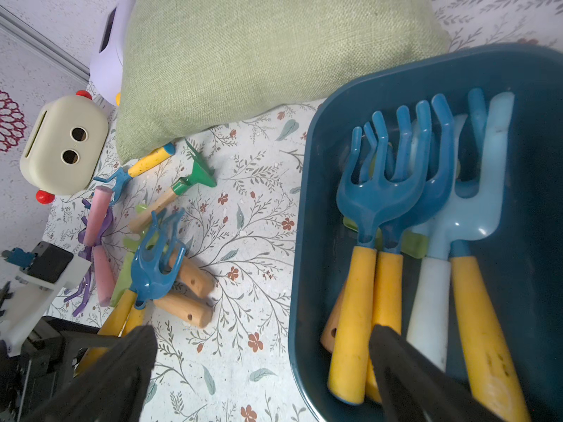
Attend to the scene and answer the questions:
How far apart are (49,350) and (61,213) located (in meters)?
0.484

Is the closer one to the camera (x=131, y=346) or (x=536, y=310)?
(x=131, y=346)

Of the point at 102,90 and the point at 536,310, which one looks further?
the point at 102,90

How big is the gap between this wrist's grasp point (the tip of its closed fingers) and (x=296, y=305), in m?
0.085

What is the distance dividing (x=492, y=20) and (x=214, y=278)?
37.9 centimetres

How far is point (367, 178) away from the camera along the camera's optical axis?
0.225 meters

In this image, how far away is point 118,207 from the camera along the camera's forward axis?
16.91 inches

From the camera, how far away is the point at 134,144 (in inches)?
12.98

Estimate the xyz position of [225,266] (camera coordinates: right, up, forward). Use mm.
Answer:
(-73, -64, 294)

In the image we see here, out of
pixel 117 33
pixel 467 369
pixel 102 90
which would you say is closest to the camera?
pixel 467 369

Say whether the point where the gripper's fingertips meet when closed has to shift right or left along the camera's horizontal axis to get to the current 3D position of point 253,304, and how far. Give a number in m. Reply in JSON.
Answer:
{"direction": "left", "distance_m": 0.025}

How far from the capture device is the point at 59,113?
1.423 ft

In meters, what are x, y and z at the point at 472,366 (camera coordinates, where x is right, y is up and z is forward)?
(0.123, -0.094, 0.167)

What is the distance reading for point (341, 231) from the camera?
240 millimetres

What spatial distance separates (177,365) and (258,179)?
0.241 meters

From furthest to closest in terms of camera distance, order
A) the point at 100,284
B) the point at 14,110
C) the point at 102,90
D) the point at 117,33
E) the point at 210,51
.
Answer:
the point at 14,110 → the point at 102,90 → the point at 117,33 → the point at 100,284 → the point at 210,51

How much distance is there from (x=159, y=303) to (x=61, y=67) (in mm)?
811

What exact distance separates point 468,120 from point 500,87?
0.083 ft

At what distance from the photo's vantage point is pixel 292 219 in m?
0.271

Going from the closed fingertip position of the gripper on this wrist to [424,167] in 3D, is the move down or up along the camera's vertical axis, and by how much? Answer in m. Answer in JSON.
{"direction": "up", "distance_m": 0.081}

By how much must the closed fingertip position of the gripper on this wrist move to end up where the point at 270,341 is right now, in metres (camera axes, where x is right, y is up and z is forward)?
(-0.005, -0.078, 0.153)

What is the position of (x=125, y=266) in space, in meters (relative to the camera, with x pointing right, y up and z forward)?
(-0.228, -0.075, 0.325)

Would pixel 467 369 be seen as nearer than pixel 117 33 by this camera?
Yes

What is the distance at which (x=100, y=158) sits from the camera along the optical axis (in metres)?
0.504

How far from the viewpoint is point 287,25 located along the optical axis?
7.91 inches

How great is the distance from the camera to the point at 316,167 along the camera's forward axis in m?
0.213

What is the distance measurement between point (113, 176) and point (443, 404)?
0.565 meters
